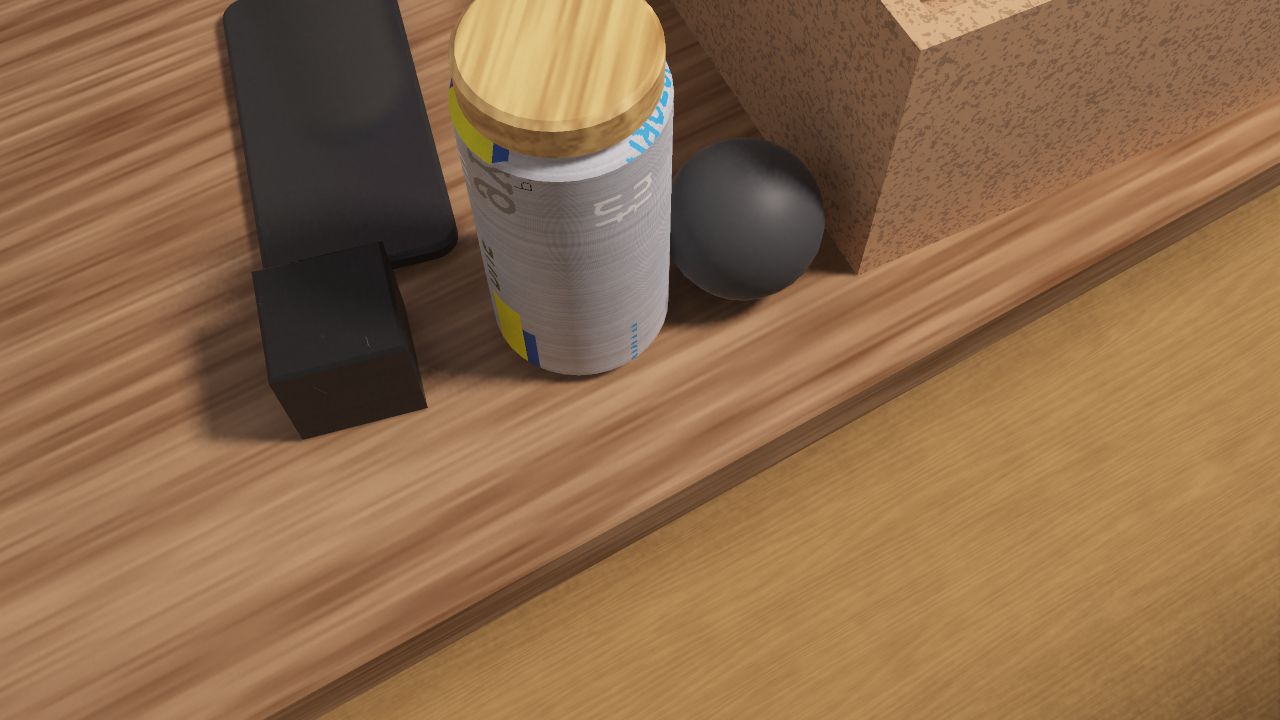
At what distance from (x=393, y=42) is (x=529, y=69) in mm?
202

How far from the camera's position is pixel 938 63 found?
353mm

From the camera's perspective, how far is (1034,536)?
1.363 metres

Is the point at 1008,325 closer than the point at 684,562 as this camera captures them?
Yes

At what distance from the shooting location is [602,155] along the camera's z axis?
323 millimetres

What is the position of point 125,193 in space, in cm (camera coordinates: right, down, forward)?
(-20.4, -6.6, 47.0)

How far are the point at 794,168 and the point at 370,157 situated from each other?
171 millimetres

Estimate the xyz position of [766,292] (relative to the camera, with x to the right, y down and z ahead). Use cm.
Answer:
(4.5, -2.4, 41.7)

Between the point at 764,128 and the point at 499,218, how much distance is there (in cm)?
16.5

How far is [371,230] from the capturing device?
450 mm

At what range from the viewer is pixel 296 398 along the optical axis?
39.1 cm

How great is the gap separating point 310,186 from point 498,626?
932mm

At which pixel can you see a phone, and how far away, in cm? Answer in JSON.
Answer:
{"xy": [335, 131], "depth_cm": 47.4}

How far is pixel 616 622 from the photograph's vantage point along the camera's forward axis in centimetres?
131.8

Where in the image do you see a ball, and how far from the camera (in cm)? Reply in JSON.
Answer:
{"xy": [745, 218], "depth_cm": 39.7}

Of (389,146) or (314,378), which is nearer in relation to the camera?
(314,378)

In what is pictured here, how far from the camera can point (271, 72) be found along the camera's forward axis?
0.489 m

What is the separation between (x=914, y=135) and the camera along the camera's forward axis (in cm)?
38.2
